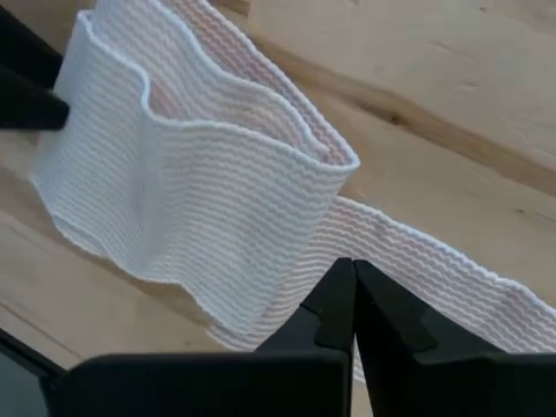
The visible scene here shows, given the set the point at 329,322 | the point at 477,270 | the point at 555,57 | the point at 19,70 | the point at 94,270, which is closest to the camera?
the point at 329,322

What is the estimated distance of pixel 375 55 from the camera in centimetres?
12.9

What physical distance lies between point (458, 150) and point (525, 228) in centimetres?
3.7

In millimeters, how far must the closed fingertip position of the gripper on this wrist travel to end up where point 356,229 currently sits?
41

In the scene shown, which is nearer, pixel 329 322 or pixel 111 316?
pixel 329 322

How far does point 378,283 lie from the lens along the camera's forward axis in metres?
0.086

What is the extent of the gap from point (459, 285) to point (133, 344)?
7.36 inches

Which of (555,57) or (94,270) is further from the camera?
(94,270)

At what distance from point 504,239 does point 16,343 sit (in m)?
0.315

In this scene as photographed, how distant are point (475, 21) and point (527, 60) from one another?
0.068 feet

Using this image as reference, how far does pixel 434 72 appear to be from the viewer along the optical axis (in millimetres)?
123

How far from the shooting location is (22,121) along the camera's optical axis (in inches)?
5.88

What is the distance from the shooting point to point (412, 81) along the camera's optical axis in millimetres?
126

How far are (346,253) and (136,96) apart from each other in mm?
97

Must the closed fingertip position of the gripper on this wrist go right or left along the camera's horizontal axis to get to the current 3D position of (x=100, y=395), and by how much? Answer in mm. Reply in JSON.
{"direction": "left", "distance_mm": 39}

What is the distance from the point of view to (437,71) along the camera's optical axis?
4.81 inches

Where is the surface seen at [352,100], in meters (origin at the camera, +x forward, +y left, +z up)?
(0.137, -0.028, 0.040)

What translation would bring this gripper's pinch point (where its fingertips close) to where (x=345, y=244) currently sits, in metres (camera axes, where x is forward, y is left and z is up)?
(0.041, -0.005, 0.004)

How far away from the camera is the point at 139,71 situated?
0.137 meters

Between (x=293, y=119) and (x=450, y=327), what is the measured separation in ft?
0.309

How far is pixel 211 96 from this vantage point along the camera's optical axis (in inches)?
5.53

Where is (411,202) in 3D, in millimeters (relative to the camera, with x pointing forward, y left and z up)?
(138, -51, 2)

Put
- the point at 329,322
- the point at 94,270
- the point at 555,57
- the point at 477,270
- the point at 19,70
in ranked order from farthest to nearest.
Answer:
1. the point at 94,270
2. the point at 19,70
3. the point at 477,270
4. the point at 555,57
5. the point at 329,322

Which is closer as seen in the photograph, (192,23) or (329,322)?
(329,322)

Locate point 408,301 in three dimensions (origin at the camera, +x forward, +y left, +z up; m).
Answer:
(0.075, -0.027, -0.019)

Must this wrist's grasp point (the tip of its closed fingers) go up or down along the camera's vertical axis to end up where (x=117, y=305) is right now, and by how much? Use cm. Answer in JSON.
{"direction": "down", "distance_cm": 3.7}

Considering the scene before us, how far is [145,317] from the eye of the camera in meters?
0.218
